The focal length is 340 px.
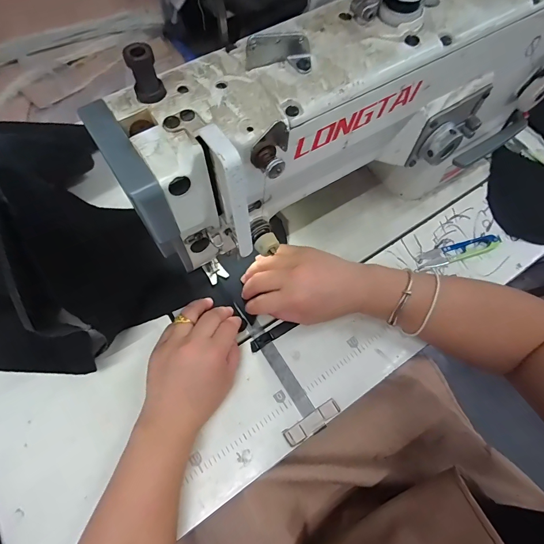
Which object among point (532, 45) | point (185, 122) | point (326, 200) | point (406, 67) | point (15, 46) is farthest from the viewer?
point (15, 46)

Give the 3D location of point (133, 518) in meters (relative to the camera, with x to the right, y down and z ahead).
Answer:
(-0.109, 0.194, 0.270)

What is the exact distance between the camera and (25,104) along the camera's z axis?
1124 mm

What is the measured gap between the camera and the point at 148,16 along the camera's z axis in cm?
124.1

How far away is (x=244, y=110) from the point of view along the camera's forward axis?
20.6 cm

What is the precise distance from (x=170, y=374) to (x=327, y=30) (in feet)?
0.97

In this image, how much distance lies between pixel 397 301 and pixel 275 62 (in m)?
0.24

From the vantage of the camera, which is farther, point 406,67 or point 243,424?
point 243,424

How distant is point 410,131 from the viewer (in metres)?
0.30

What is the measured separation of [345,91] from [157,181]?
0.13m

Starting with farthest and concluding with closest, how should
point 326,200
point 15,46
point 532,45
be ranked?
point 15,46 → point 326,200 → point 532,45

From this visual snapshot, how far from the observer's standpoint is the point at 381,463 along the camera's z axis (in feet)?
1.39

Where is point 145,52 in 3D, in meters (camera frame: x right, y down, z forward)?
(-0.069, -0.120, 0.188)

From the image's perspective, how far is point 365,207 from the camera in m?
0.45

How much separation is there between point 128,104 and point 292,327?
26.5 cm

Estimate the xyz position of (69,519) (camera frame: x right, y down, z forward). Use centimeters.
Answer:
(-18.3, 22.3, 31.0)

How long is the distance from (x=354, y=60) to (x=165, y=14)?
1361 mm

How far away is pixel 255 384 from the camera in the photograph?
36.1 cm

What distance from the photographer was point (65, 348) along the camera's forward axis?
1.094ft

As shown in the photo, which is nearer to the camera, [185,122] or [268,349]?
[185,122]

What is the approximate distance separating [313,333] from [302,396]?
69 mm

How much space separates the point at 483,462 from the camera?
42.4cm

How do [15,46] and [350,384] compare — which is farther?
[15,46]
